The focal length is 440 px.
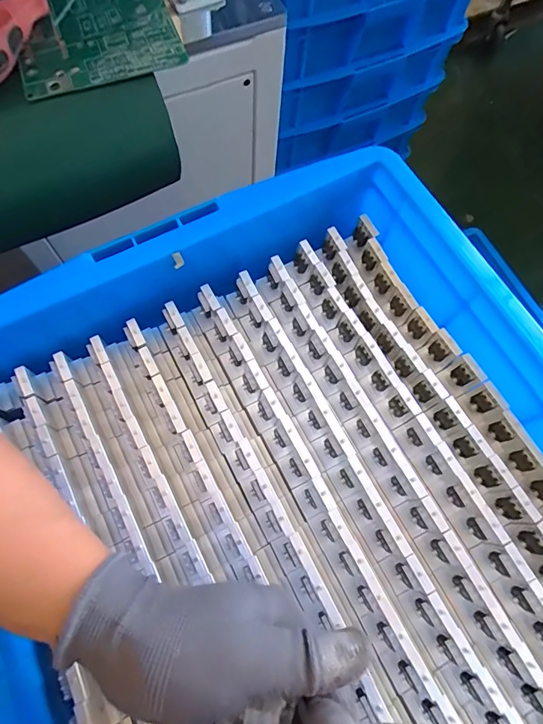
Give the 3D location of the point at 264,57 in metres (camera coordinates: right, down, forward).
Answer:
(-0.009, -0.380, 0.540)

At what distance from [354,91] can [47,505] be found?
0.940 meters

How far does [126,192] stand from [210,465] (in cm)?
24.4

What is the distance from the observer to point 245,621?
20.9 centimetres

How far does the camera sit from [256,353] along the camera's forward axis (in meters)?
0.392

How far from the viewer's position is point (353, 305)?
39.4cm

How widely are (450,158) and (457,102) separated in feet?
0.655

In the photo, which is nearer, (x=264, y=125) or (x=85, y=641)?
(x=85, y=641)

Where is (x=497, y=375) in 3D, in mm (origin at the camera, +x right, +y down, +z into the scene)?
(179, 10, 364)

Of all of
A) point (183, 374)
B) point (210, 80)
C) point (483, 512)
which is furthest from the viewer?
point (210, 80)

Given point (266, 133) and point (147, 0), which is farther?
point (266, 133)

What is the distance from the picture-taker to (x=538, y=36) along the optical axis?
144.5 cm

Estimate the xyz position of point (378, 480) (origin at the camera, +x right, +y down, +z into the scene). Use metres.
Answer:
(0.087, 0.096, 0.370)

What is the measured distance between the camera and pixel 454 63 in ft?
5.634

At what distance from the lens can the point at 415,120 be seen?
1057 millimetres

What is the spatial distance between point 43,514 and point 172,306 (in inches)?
7.31

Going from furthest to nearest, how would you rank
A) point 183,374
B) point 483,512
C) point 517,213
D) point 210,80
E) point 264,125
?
point 517,213, point 264,125, point 210,80, point 183,374, point 483,512

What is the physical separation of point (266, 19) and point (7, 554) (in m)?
0.579

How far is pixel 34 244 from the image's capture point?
0.375 meters

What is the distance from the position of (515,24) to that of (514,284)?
120.0cm

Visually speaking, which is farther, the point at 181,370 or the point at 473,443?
the point at 181,370

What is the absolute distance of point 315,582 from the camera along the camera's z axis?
11.92 inches

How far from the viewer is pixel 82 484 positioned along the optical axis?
1.124 feet
